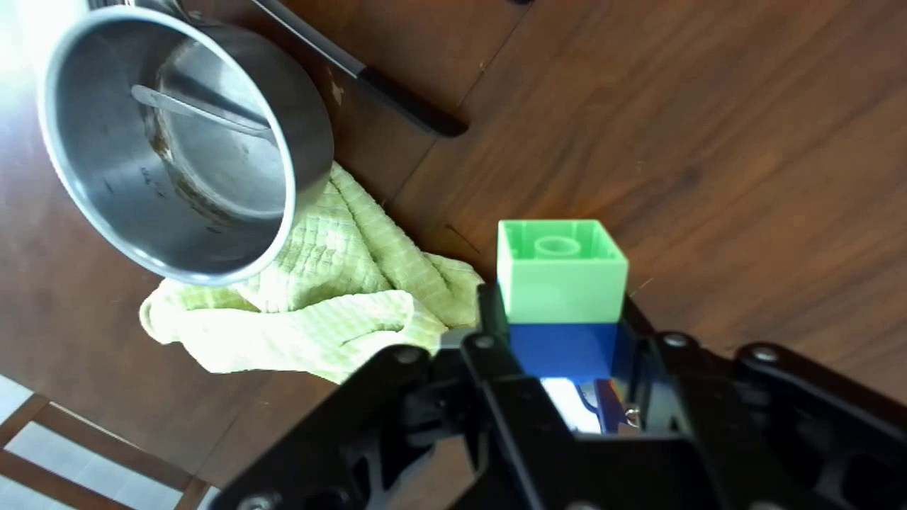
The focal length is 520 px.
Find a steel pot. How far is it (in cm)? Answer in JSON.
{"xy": [190, 190], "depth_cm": 37.6}
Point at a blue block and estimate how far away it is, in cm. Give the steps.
Pixel: (558, 349)
Edges: (563, 324), (563, 377)
Apparent size = 377 - 324 = 53 px
Physical size ≈ 1.6 cm
Depth = focal length · physical size / apparent size = 520 · 1.6 / 53 = 15.7 cm
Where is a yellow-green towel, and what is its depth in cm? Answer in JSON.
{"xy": [354, 295], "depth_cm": 37.9}
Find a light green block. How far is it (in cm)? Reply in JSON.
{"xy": [562, 261], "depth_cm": 14.4}
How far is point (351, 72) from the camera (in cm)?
31.2
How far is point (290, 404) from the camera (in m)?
0.562
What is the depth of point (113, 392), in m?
0.627
